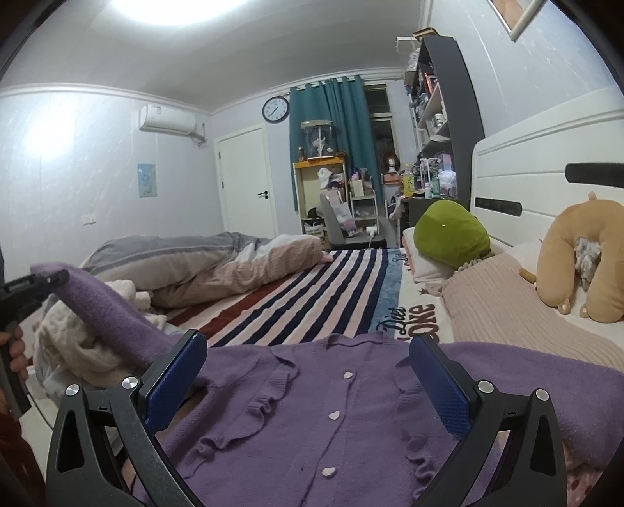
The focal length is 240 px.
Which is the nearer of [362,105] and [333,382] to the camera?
[333,382]

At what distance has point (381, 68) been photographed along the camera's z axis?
2.349 meters

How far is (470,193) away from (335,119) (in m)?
2.165

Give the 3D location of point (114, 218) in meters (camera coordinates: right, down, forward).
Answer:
(-2.055, -0.491, 1.932)

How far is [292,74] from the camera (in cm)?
254.3

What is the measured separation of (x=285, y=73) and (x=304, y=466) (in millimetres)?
3641

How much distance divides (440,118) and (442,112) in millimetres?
340

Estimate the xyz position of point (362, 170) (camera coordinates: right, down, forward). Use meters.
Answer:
(0.695, -1.156, 2.760)

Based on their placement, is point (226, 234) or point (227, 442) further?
point (226, 234)

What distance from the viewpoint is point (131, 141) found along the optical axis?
1.998 meters

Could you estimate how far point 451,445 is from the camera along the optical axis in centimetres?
19.9

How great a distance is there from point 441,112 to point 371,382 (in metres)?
2.101

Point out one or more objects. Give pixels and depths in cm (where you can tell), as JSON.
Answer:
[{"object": "white headboard", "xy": [546, 156]}, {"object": "green cushion", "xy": [449, 238], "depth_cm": 72.1}, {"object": "purple knit cardigan", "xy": [312, 410], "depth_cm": 34.1}, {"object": "bed", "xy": [312, 296], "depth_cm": 84.4}]

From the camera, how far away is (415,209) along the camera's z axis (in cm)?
136.4

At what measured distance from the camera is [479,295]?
47.8 cm

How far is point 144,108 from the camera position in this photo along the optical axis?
1970 mm

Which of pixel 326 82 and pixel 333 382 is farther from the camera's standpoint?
pixel 326 82

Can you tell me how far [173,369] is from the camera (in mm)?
80
